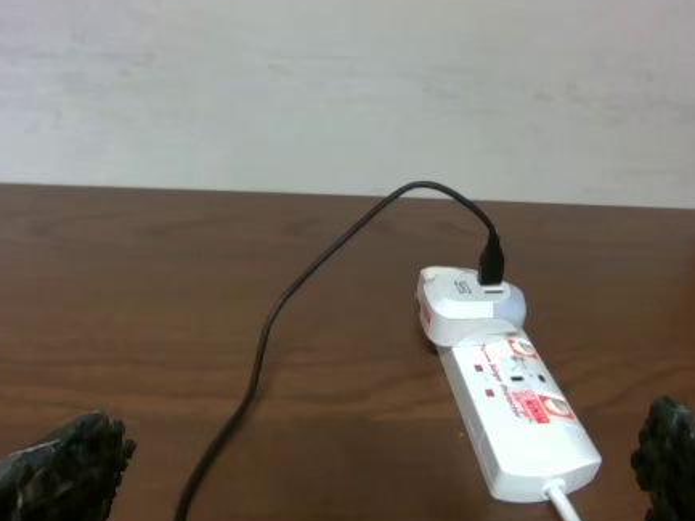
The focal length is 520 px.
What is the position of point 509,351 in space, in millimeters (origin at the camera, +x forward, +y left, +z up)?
(346, -110, -62)

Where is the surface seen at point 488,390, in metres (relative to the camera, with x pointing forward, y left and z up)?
(0.317, -0.088, -0.080)

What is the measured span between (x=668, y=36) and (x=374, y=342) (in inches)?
19.49

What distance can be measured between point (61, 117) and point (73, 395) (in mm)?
352

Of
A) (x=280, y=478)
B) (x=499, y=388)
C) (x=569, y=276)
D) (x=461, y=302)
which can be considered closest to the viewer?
(x=280, y=478)

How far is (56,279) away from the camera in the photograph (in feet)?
1.428

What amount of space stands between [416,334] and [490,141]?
12.14 inches

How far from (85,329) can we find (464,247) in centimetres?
35.3

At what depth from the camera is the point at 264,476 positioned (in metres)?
0.284

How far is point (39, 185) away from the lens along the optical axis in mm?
587

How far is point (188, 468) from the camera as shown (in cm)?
28.6

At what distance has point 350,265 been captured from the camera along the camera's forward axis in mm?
488

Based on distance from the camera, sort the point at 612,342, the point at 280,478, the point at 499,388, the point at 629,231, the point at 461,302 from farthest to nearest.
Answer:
1. the point at 629,231
2. the point at 612,342
3. the point at 461,302
4. the point at 499,388
5. the point at 280,478

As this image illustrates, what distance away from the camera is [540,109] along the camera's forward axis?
0.598 m

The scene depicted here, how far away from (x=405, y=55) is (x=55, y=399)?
45.3 cm

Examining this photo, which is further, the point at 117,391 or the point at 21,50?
the point at 21,50

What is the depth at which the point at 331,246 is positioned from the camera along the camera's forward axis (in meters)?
0.515

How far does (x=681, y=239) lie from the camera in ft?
1.945

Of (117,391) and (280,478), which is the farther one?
(117,391)

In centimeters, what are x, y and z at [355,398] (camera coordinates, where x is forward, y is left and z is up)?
(34.0, -0.6, -9.0)

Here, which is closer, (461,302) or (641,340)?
(461,302)

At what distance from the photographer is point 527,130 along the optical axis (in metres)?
0.609

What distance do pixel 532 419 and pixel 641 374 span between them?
0.140 metres
